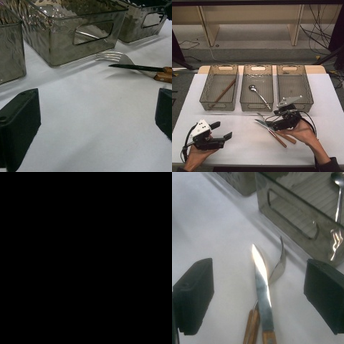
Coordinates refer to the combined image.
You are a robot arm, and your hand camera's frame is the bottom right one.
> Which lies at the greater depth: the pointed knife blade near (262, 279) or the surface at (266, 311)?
pointed knife blade near (262, 279)
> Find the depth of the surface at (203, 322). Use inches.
7.2
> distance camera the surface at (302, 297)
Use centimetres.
19.0
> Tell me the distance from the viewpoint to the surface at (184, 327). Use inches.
2.6
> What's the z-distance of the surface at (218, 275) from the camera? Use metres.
0.212
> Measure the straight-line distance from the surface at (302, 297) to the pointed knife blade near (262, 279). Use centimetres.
5.3
